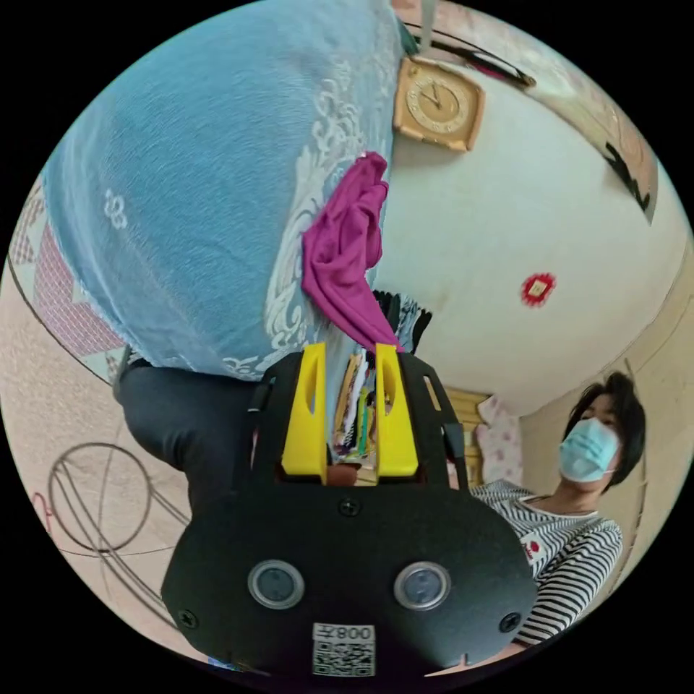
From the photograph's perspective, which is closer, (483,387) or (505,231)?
(505,231)

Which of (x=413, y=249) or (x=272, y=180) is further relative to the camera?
(x=413, y=249)

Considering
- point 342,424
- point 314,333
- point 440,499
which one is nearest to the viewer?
point 440,499

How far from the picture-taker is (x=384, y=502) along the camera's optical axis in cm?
4.8

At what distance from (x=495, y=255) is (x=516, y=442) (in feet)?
10.189

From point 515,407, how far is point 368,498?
4741mm

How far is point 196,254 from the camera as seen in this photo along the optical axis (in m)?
0.107

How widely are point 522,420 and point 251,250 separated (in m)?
5.410

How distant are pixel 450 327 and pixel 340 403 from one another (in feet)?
5.336

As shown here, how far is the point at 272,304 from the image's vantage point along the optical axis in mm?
191

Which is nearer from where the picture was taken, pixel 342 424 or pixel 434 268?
pixel 342 424

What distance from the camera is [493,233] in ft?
3.770

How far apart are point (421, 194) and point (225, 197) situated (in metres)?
1.534

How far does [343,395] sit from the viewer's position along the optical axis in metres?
1.140

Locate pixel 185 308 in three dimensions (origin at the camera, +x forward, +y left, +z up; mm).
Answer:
(138, 140, 38)

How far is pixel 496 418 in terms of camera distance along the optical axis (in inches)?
109.07

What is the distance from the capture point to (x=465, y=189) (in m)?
0.971

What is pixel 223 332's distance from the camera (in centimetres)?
17.4

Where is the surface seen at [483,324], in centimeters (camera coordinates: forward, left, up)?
(190.6, -146.8, 30.7)

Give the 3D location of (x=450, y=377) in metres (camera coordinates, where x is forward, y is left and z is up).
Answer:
(2.919, -1.575, -0.392)

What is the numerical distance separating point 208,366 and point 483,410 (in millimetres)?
3668

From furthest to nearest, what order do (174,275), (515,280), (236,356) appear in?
1. (515,280)
2. (236,356)
3. (174,275)

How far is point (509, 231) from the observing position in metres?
1.082
